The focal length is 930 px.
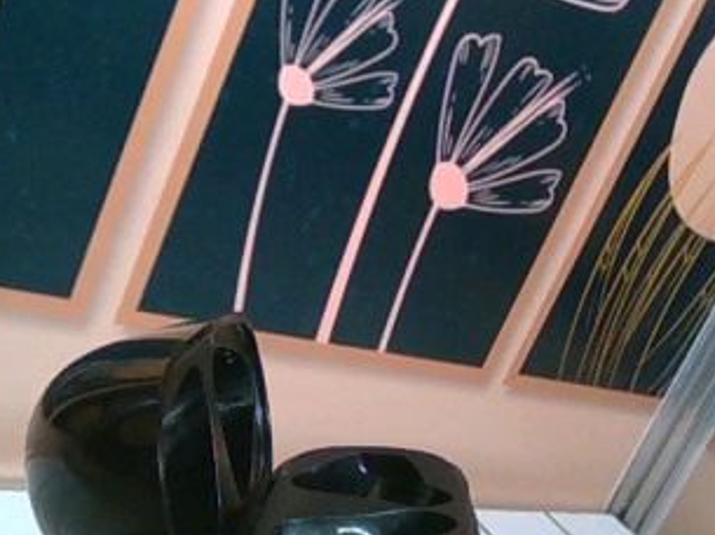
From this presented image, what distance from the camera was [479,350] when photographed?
2.456 feet

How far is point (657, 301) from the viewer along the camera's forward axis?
2.754ft

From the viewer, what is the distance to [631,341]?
84.5cm

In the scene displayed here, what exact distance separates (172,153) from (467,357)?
1.032ft

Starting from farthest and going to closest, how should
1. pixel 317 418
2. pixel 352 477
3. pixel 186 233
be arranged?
pixel 317 418 → pixel 186 233 → pixel 352 477

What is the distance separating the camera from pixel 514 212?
2.309 ft

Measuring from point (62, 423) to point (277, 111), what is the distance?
0.505 metres

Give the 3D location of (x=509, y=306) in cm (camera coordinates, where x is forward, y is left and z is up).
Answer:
(74.5, -12.2, -3.1)

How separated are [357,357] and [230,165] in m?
0.192

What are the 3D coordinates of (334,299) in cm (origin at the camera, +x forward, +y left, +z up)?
(65.2, 1.7, -2.2)

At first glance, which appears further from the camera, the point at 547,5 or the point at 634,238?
the point at 634,238

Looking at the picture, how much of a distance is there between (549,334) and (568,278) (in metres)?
0.052

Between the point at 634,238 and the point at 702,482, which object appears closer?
the point at 634,238

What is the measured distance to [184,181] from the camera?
1.822ft

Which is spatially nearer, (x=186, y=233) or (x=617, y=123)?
(x=186, y=233)

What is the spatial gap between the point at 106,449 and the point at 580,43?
64.2 cm

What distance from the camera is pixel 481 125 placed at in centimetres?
65.2

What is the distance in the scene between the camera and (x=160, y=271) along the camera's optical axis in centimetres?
57.4

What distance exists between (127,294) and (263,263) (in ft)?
0.301

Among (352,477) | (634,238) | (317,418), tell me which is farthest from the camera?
(634,238)

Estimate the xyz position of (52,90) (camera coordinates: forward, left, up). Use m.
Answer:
(0.495, 0.164, 0.095)

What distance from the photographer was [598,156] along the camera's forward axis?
2.369 feet

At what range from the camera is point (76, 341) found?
0.565 metres
